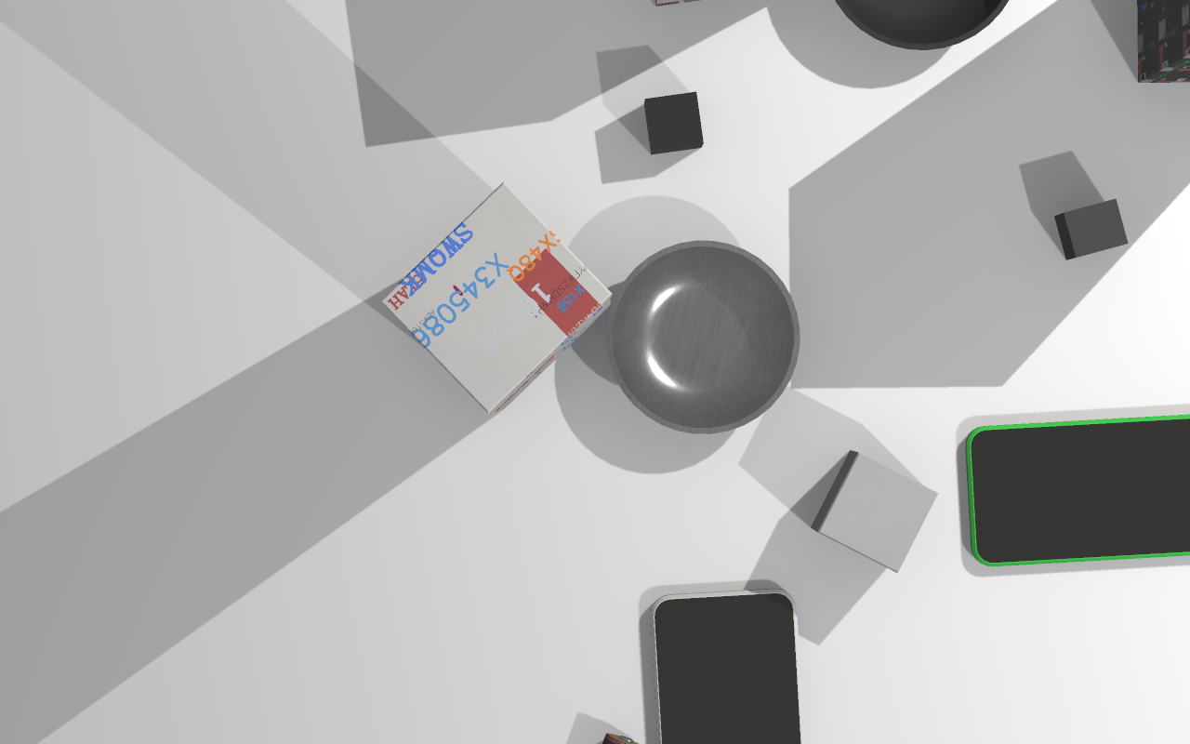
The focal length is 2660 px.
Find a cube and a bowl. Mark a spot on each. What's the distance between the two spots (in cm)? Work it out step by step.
Cube: at (874, 511), depth ≈ 129.0 cm
Bowl: at (703, 337), depth ≈ 133.0 cm
Difference across the image ≈ 11.8 cm
Depth difference = 133.0 - 129.0 = 4.0 cm
Total distance = √(difference across the image² + depth difference²) = √(11.8² + 4.0²) = 12.5 cm
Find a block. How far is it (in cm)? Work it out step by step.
Location: (1090, 229)
Edge pixels: (1060, 237), (1122, 221)
Span in pixels = √((1122 - 1060)² + (237 - 221)²) = 64 px
Actual span ≈ 3.1 cm
Depth = focal length · actual span / span in pixels = 2660 · 3.1 / 64 = 128.8 cm
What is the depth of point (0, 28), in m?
1.334
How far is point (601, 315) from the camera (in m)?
1.334
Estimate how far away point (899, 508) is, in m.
1.290
